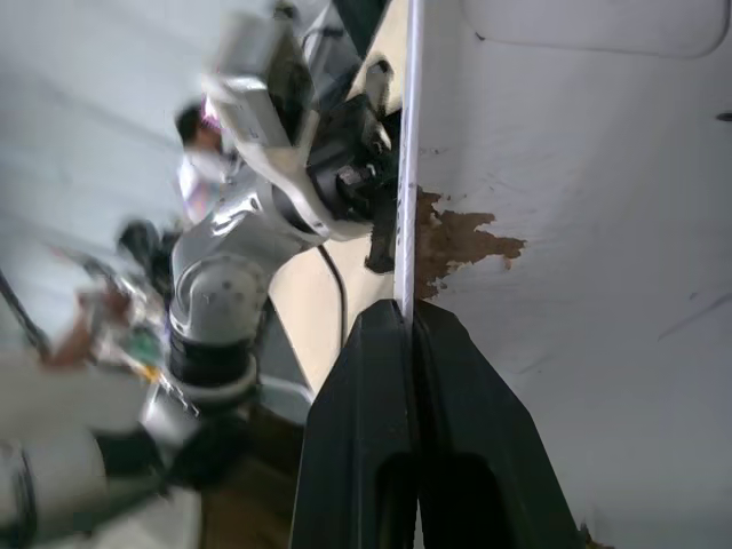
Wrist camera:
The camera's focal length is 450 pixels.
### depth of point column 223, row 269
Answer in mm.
260

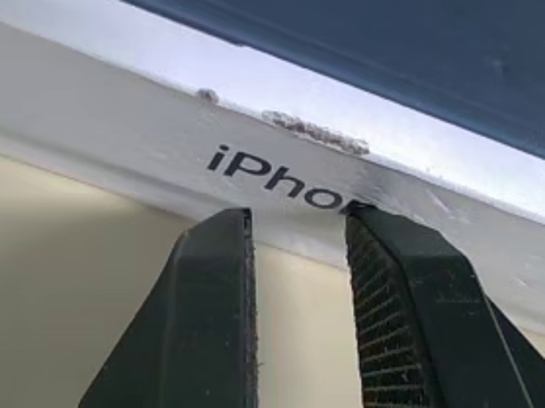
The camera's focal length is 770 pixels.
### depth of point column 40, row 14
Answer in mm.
83

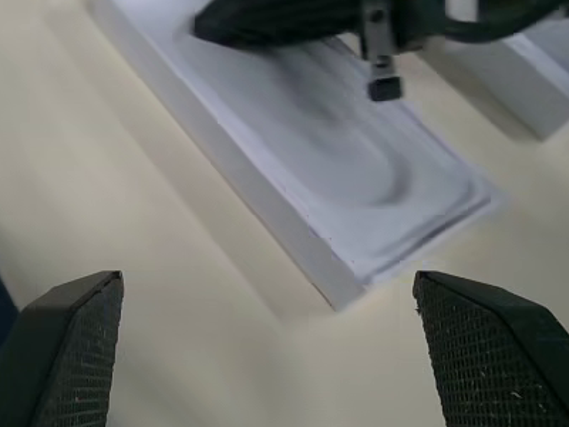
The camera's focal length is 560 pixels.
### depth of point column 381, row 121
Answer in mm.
277

